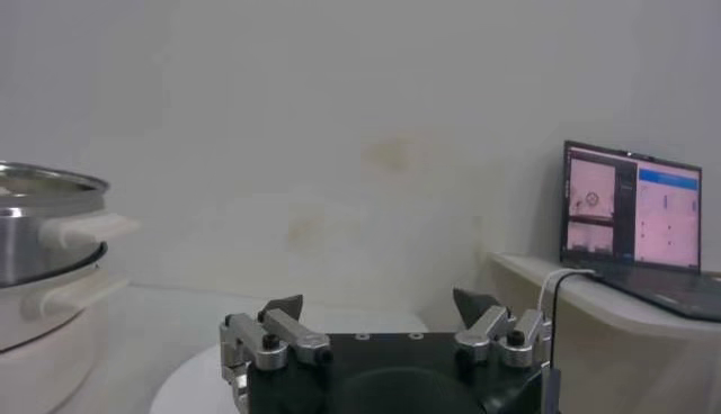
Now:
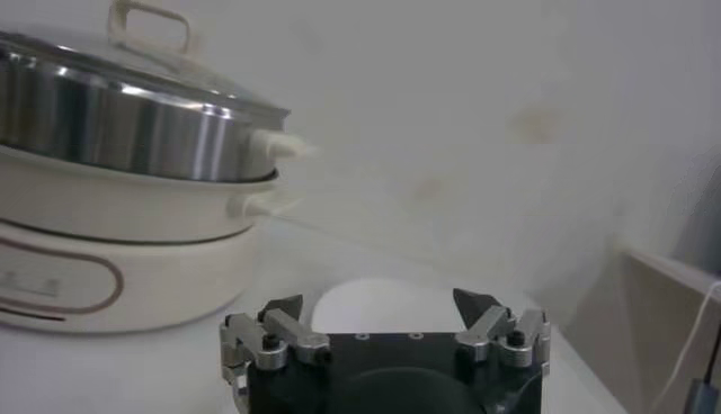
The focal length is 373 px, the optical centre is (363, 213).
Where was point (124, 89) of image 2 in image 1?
out of view
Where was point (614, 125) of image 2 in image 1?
[457, 148]
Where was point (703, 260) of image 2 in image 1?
[554, 252]
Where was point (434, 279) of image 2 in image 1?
[318, 319]
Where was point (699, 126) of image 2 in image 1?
[523, 141]
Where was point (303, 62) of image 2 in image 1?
[151, 123]
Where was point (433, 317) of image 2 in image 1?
hidden
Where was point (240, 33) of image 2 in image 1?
[75, 99]
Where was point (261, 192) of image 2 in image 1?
[69, 284]
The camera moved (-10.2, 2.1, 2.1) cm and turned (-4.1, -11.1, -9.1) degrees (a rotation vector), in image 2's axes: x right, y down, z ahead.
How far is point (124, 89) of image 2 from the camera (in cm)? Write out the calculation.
Match in image 1: out of view, so can't triangulate
Estimated depth ≈ 25.0 cm
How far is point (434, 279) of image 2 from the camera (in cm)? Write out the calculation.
Match in image 1: (318, 319)
Lens distortion: small
Corrected for the turn = (318, 319) rotated by (4.1, 11.1, 9.1) degrees = (377, 287)
Disparity in x = 377 - 434 = -57 px
Pixels from centre = 377 - 363 = 14 px
Depth = (focal length * move right - pixels from centre * move ahead) / disparity = (373 * (-10.2) - 14 * 2.1) / (-57) = (-3804.6 - 29.4) / (-57) = -3834 / (-57) = 67.3 cm
